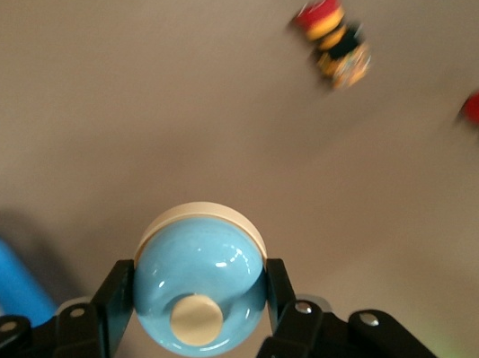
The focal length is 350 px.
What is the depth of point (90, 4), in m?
0.288
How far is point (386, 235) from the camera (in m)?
0.384
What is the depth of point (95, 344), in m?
0.091
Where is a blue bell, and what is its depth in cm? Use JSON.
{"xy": [199, 282], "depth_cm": 13.0}
